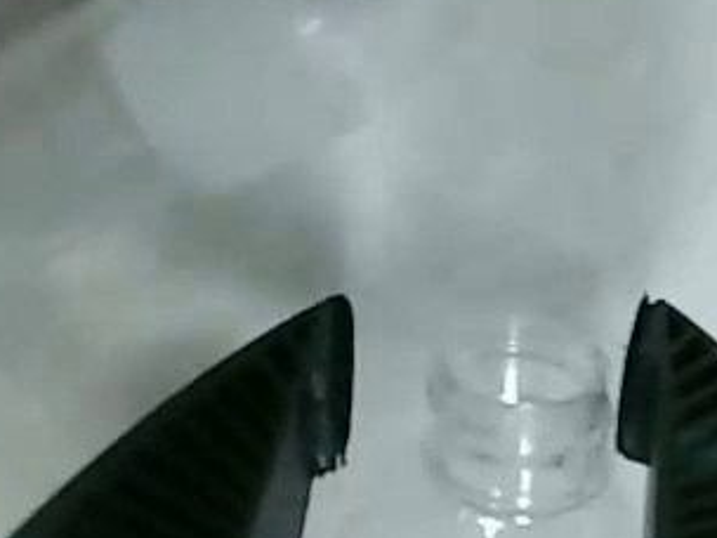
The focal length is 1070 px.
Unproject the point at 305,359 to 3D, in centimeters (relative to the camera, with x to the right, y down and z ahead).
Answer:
(-0.6, 1.0, 12.3)

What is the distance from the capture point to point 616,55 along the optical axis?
0.12m

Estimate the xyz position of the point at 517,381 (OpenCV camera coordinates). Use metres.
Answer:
(0.021, 0.015, 0.141)

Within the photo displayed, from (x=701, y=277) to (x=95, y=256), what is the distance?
0.08 m

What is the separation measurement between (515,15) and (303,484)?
58mm

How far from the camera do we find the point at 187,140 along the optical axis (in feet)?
0.40

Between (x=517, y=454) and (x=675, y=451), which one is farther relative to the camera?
(x=517, y=454)

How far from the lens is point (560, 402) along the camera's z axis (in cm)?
14.3

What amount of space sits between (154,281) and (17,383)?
0.02m

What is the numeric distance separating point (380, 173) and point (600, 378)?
0.138 feet

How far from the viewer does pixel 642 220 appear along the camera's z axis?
0.13 meters

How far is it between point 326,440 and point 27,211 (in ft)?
0.14

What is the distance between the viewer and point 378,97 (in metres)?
0.12

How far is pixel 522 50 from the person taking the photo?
4.86 inches

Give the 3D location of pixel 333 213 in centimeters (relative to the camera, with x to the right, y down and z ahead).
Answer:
(-0.3, -0.7, 12.9)

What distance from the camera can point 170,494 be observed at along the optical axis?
0.340ft

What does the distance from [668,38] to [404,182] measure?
3.6cm

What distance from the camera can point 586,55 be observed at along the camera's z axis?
0.408 ft

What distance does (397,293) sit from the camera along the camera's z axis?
0.14m
